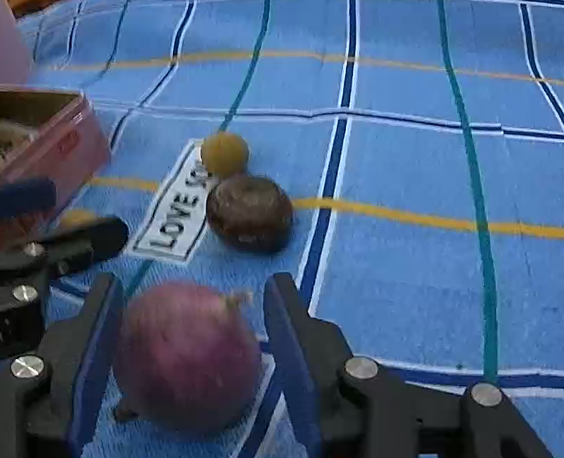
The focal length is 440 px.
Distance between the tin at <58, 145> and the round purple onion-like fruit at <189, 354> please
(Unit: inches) They're about 6.9 in apart.
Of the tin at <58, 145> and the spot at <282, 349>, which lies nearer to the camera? The spot at <282, 349>, by the look of it.
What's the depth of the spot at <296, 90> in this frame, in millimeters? Around 296 mm.
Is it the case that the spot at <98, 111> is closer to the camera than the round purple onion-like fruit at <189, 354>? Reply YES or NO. NO
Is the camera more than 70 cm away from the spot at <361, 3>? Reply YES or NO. NO
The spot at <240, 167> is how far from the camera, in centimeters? 23.5 cm.
